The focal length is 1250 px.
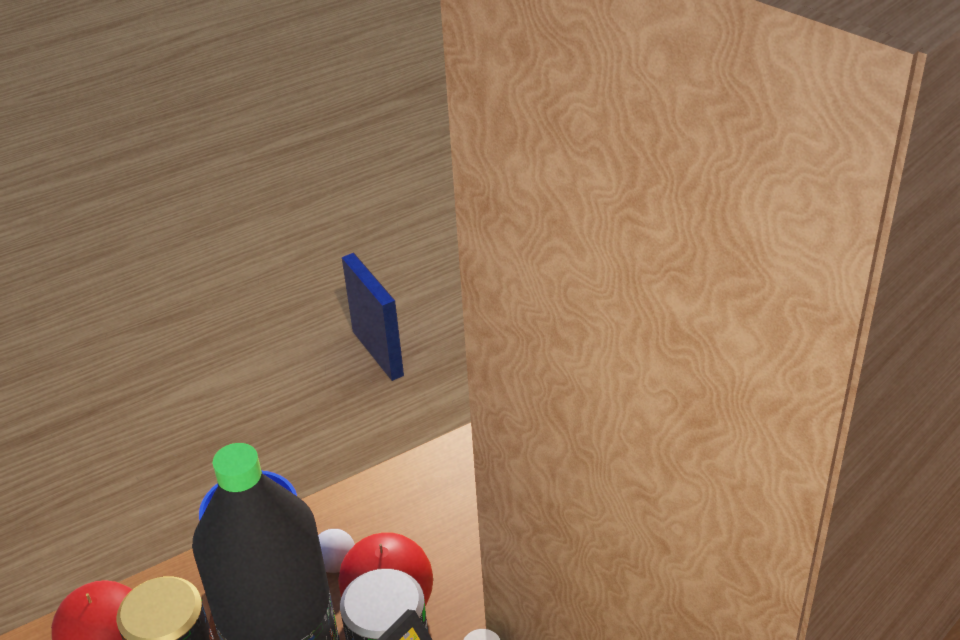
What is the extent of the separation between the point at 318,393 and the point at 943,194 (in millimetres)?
2220

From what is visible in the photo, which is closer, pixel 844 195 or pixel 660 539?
pixel 844 195

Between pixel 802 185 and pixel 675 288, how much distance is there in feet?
0.366

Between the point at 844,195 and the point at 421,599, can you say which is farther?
the point at 421,599

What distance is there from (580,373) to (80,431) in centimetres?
211.8

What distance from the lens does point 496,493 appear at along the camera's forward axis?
0.894 metres

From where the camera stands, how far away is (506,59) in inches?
25.48

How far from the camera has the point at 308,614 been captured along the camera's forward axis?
2.967 ft

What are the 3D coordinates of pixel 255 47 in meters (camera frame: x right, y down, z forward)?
(-0.699, -0.848, 3.894)

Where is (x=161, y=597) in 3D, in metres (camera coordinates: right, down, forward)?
(-0.251, 0.219, 0.988)

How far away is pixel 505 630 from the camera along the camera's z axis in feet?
3.279

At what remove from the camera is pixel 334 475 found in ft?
8.266

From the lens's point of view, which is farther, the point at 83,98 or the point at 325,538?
the point at 83,98

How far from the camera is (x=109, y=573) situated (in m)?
2.358

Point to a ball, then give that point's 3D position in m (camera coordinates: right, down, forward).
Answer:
(334, 548), at (-0.131, 0.206, 1.126)

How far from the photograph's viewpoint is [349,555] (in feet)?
3.552

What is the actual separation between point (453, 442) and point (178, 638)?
0.387m

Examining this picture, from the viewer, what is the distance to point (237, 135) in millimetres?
3510
